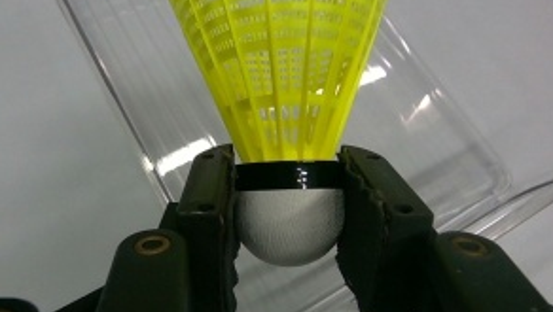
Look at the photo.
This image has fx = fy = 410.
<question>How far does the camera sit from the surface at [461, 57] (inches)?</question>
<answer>9.3 in.</answer>
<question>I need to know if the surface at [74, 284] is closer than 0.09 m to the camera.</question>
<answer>No.</answer>
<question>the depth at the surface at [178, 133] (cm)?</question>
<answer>20.2 cm.</answer>
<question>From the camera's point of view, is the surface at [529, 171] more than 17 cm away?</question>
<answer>Yes.</answer>
